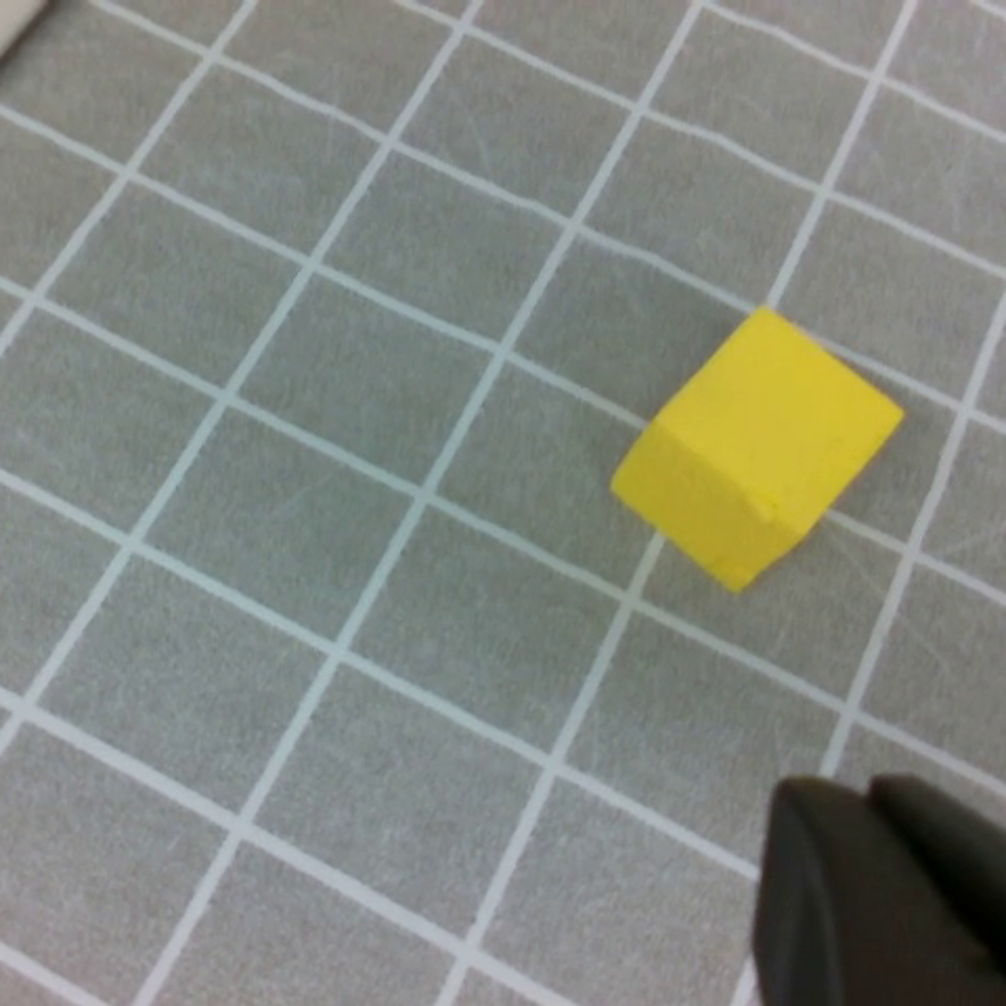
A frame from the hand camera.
Measured across, the yellow cube comes to 4.8 cm.
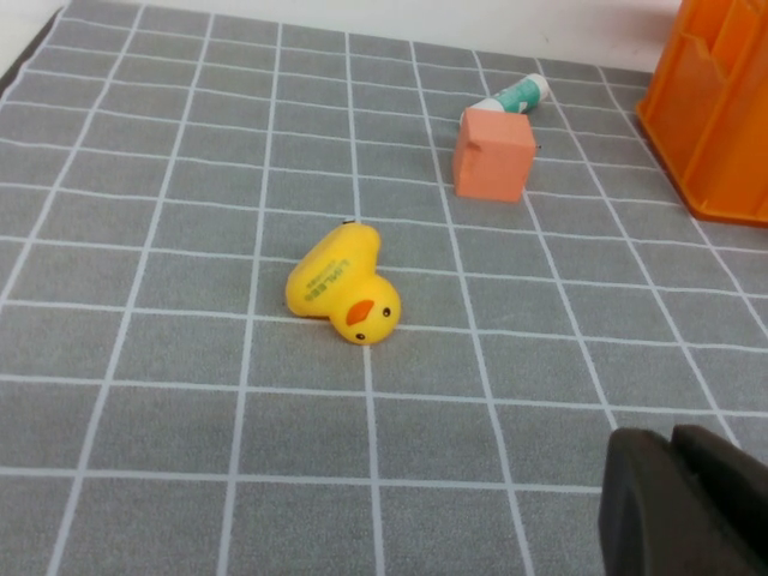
Measured across, the duck comes to 4.6 cm.
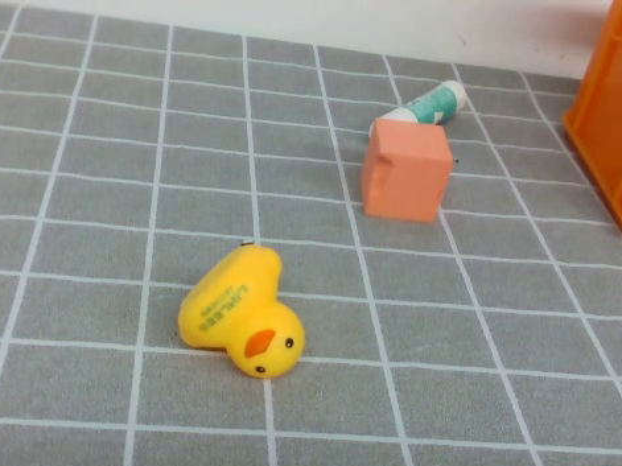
Measured across, the yellow duck comes to 4.5 cm.
